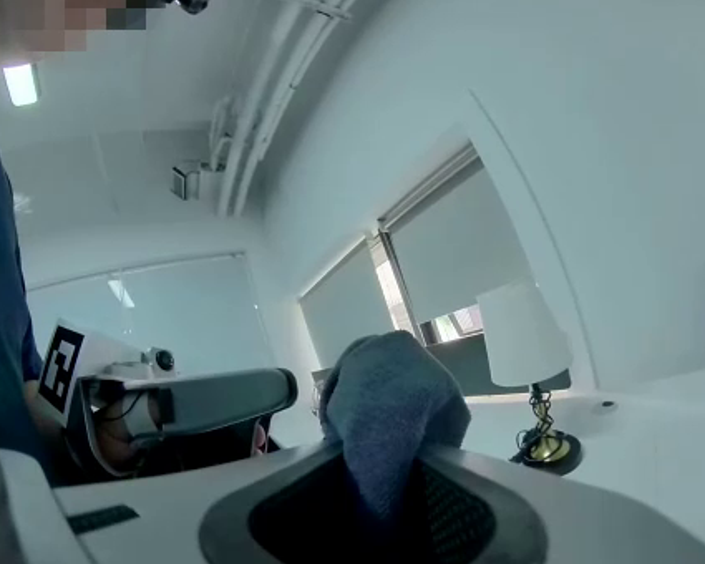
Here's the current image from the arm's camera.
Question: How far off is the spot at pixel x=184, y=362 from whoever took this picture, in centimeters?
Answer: 198.7

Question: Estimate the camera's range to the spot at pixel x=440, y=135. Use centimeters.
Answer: 91.2

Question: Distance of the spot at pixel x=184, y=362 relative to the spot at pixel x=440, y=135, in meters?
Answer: 2.476

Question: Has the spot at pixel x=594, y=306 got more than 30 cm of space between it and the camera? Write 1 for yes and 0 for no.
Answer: 1

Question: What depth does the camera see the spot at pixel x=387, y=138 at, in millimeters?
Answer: 1149

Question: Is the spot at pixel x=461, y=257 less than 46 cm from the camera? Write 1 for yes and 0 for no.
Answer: 0

